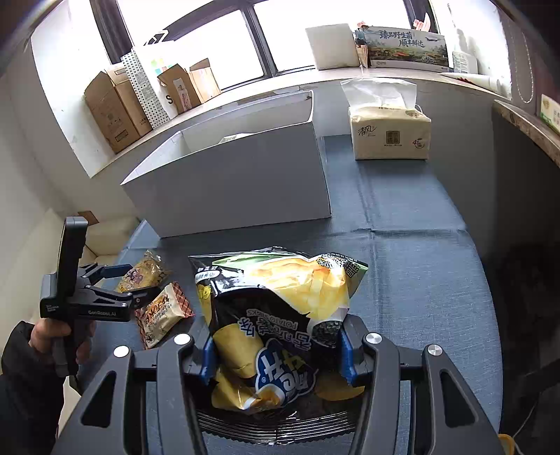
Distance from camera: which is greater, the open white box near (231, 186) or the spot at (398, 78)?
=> the spot at (398, 78)
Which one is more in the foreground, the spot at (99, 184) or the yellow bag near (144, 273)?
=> the yellow bag near (144, 273)
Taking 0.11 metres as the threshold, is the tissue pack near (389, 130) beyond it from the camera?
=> yep
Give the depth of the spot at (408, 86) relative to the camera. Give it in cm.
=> 22.0 centimetres
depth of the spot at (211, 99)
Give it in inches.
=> 28.3 inches
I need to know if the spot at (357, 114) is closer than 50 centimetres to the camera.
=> yep
